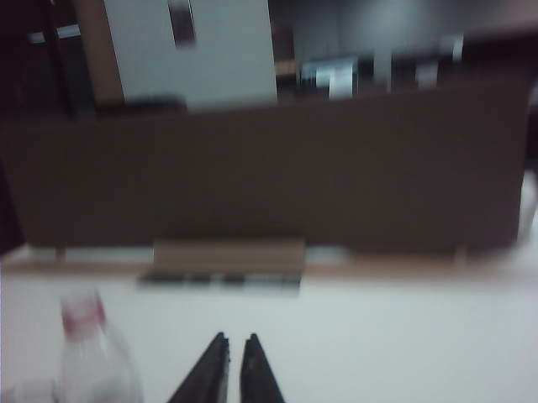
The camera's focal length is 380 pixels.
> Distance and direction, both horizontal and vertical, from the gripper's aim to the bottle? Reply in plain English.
Lining up the fingers on the bottle means moving them 13.3 cm left and 19.4 cm down.
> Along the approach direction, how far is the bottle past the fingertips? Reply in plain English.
The remaining forward travel before the fingers are even with the bottle is 12.4 cm.
